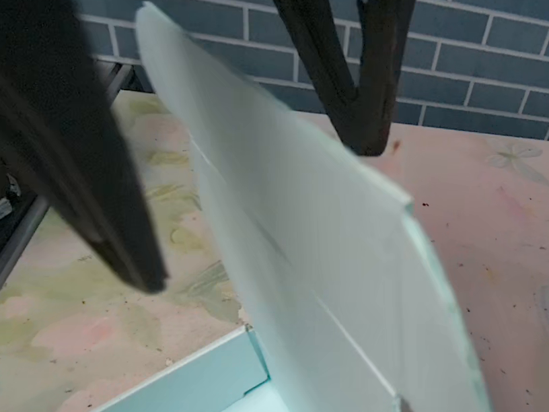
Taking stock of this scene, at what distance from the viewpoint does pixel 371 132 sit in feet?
0.448

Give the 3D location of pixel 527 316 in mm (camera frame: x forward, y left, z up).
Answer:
(341, -212, -85)

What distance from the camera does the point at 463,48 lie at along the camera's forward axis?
63.9 centimetres

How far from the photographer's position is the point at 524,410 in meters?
0.269

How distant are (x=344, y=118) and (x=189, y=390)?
0.167 metres

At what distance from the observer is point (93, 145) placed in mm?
78

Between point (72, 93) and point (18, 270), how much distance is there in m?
0.343

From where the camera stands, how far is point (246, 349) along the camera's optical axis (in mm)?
250

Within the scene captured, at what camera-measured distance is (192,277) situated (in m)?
0.372

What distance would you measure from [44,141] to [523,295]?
39.0 centimetres

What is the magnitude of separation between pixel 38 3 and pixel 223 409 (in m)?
0.229

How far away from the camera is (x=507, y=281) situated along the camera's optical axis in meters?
0.376

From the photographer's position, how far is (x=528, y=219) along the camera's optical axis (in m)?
0.459

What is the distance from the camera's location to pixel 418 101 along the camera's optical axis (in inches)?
26.89

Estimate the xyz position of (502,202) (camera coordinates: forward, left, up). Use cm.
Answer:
(48.7, -26.0, 0.6)

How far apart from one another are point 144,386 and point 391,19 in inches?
7.62

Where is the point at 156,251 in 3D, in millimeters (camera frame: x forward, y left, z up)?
(92, 21, -9)
